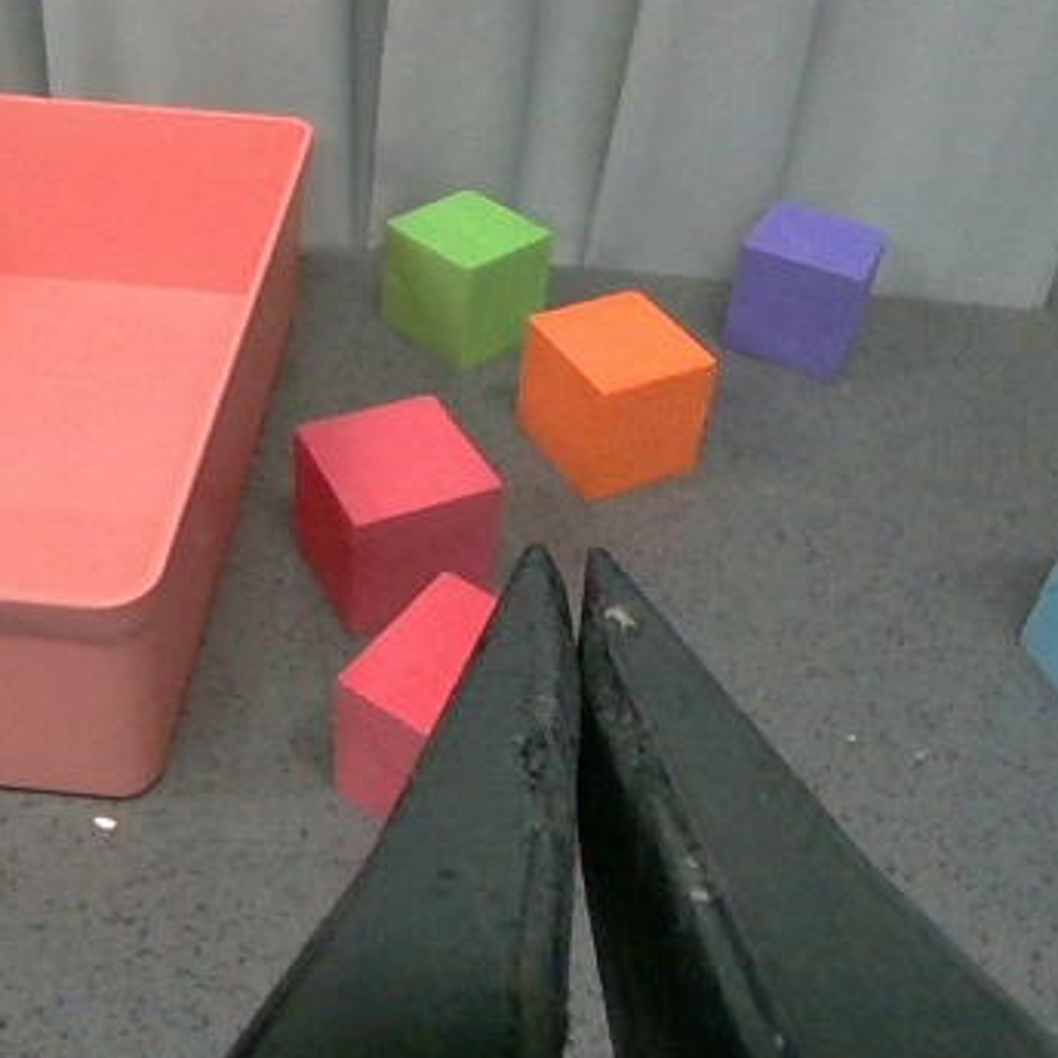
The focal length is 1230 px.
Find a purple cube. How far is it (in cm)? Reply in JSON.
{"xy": [810, 259], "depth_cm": 60.3}
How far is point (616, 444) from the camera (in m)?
0.521
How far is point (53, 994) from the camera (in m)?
0.344
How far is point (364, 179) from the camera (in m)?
0.696
